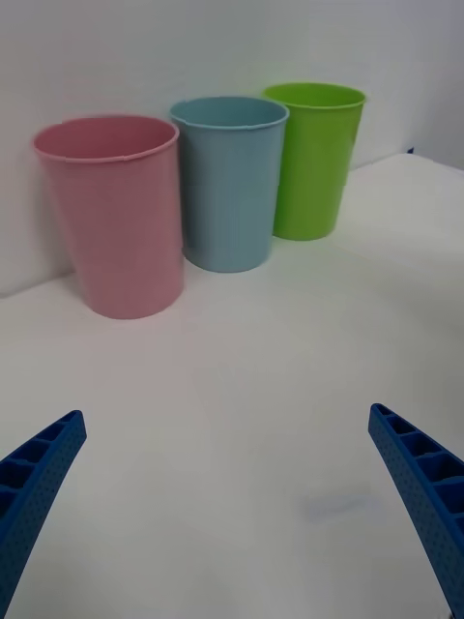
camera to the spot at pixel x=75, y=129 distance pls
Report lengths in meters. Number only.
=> 0.479
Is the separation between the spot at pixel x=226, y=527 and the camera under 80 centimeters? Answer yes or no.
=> yes
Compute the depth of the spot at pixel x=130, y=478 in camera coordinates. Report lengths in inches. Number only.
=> 14.1
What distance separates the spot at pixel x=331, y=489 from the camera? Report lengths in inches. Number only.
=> 13.7
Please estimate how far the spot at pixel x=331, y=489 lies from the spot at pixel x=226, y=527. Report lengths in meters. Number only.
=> 0.101
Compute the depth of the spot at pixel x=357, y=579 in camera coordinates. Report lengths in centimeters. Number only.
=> 29.5
